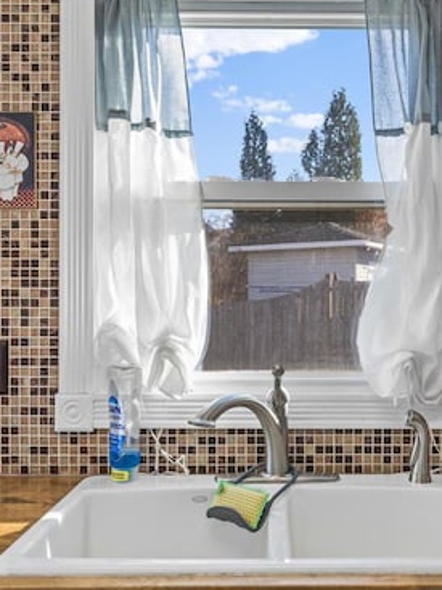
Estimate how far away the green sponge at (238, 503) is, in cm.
146.7
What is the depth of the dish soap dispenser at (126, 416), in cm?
165.1
